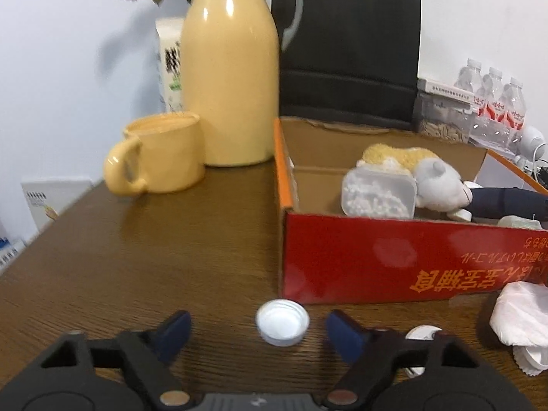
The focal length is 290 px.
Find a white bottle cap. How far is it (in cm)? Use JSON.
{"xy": [281, 327], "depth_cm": 15.8}
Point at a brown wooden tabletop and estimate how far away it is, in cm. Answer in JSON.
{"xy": [116, 256], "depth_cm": 22.3}
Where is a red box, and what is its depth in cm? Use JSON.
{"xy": [396, 256], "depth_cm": 15.0}
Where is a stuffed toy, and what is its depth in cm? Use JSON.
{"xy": [437, 183], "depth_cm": 22.3}
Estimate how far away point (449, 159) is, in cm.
32.5
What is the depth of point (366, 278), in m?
0.162
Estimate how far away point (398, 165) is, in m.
0.270
